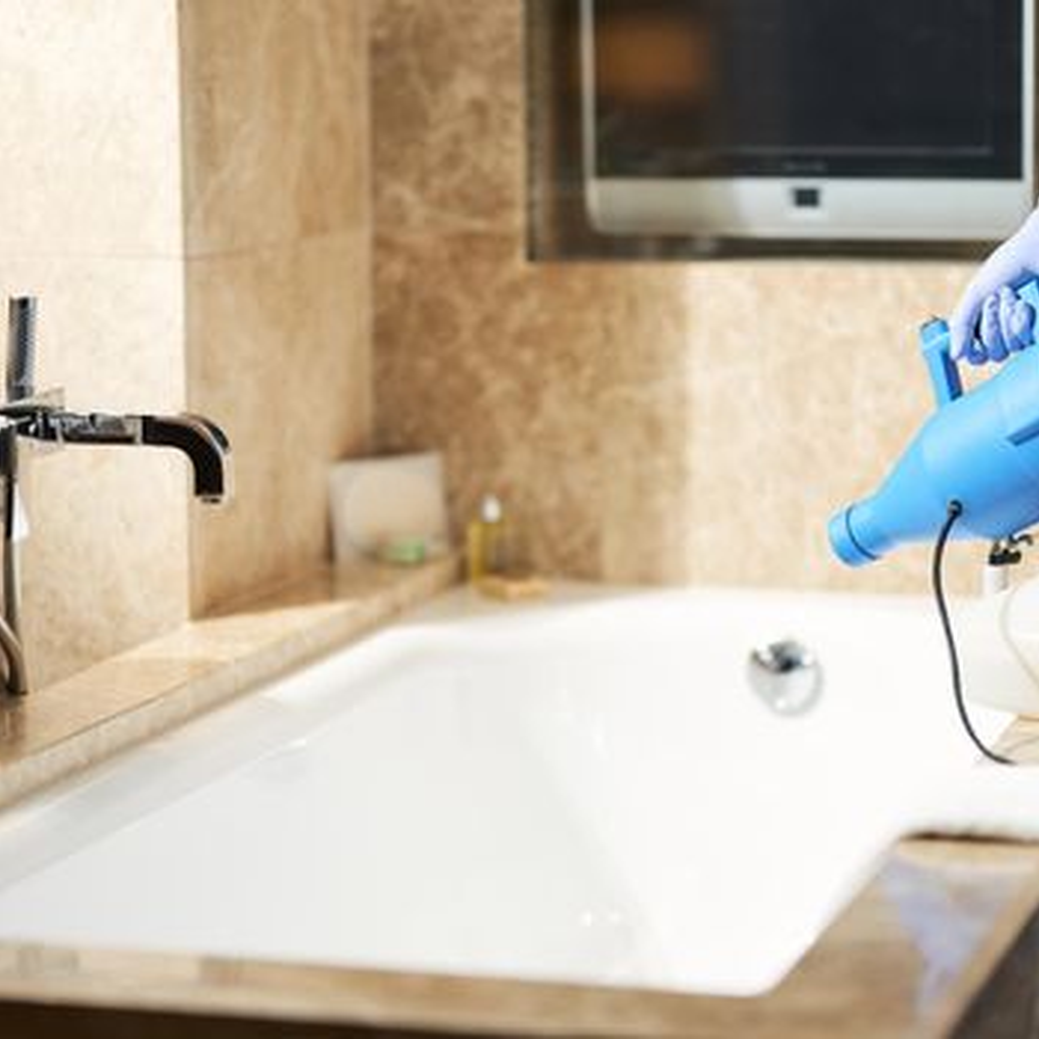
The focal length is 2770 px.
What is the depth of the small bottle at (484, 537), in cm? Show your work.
Edge pixels: (486, 494), (481, 579)
True span ≈ 10.2 cm
Span in the image = √((486 - 481)² + (579 - 494)²) = 85 px
Depth = focal length · true span / span in the image = 2770 · 10.2 / 85 = 332.4 cm
